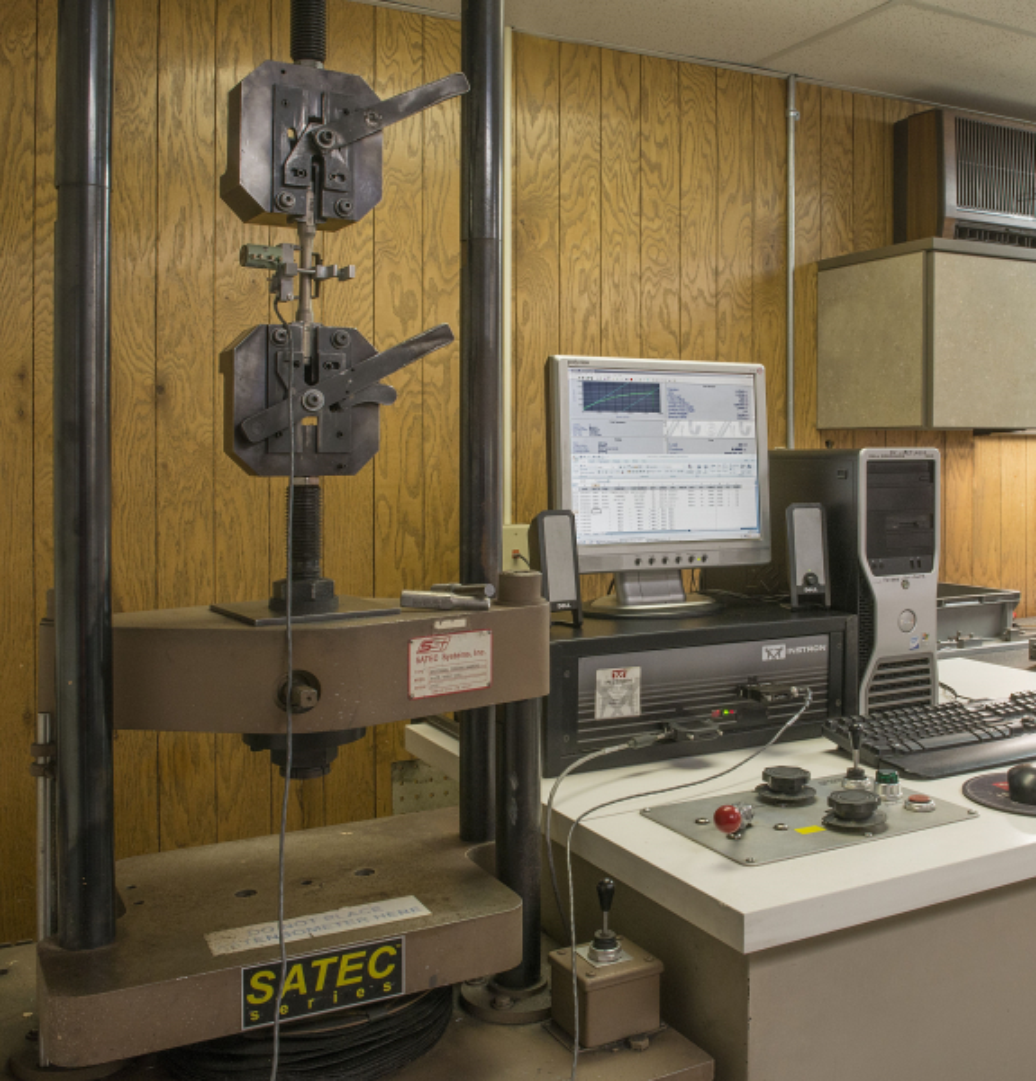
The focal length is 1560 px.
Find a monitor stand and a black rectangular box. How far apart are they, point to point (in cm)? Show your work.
Monitor stand: pixel (651, 599), depth: about 270.7 cm
Black rectangular box: pixel (690, 681), depth: about 248.0 cm
Difference across the image: about 13.1 cm
Depth difference = 270.7 - 248.0 = 22.7 cm
Straight-line distance = sqrt(difference across the image^2 + depth difference^2) = sqrt(13.1^2 + 22.7^2) = 26.2 cm
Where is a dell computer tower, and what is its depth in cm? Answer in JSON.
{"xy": [869, 559], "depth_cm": 265.1}
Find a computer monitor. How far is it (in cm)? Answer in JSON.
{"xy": [660, 472], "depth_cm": 272.5}
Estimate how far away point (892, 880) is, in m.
1.99
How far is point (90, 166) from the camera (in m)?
1.79
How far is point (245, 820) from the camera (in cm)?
335.4
